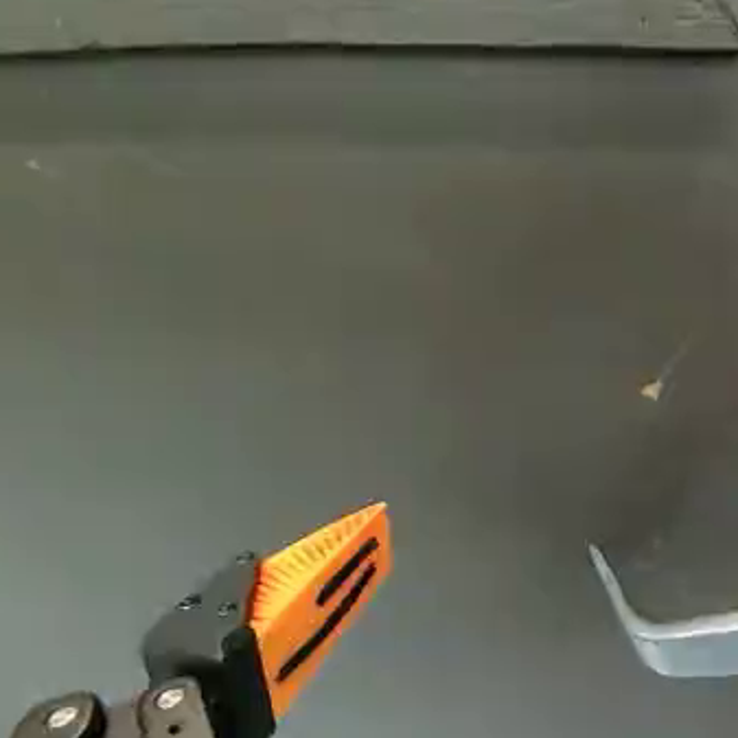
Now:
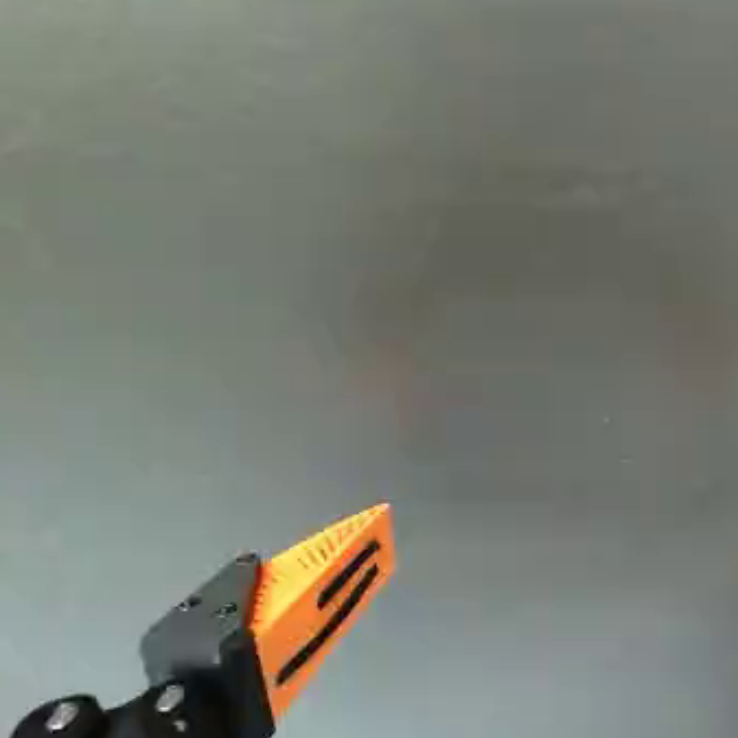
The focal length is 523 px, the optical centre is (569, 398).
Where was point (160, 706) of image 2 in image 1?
on the gripper
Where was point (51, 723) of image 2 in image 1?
on the gripper
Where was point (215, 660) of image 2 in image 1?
on the gripper
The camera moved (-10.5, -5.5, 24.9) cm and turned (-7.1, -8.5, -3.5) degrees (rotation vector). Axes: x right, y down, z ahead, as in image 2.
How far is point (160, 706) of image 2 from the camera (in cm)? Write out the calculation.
In image 1: it moves with the camera, so can't triangulate
Depth ≈ 9.9 cm
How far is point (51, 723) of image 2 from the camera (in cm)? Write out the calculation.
In image 1: it moves with the camera, so can't triangulate
Depth ≈ 9.7 cm
